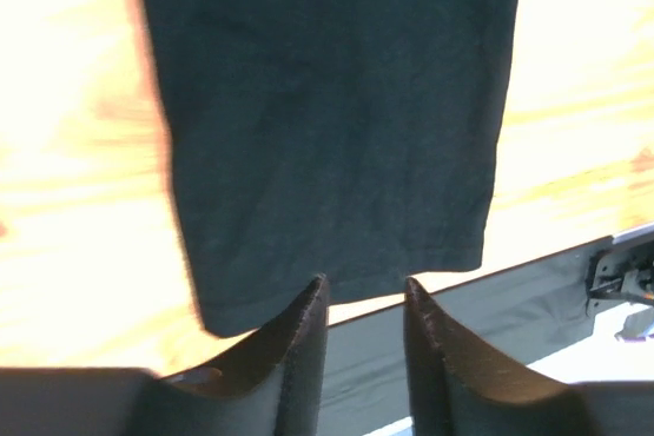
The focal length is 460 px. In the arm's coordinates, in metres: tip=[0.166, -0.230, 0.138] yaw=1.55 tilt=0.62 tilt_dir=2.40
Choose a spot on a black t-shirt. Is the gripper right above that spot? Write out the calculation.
Black t-shirt: at (337, 118)
Spot straight below the gripper: (268, 179)
Offset right in the image ≈ 0.042 m
Offset up in the image ≈ 0.031 m
Image right, in the arm's axes = (cos(yaw), sin(yaw)) = (cos(1.55), sin(1.55)) = (0.021, 1.000)
Image up, in the arm's axes = (-sin(yaw), cos(yaw)) = (-1.000, 0.021)
Move = offset right × image right + offset up × image up = 0.042 × (0.021, 1.000) + 0.031 × (-1.000, 0.021) = (-0.030, 0.043) m
Target = tip + move = (0.166, -0.230) + (-0.030, 0.043) = (0.136, -0.187) m
Distance to move = √((-0.030)² + 0.043²) = 0.052 m
Lined up (within 0.02 m)? 0.052 ≥ 0.02, so no
